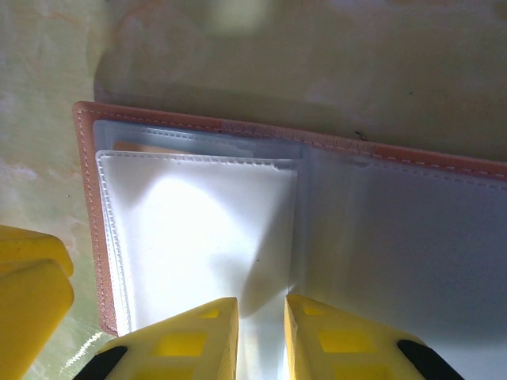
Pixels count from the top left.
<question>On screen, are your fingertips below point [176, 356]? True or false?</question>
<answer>false</answer>
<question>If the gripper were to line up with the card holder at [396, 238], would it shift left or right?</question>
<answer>right</answer>
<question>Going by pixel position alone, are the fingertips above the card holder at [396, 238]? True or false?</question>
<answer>false</answer>
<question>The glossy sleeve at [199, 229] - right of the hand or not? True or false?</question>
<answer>false</answer>
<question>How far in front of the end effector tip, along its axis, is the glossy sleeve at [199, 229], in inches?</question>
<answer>0.6</answer>
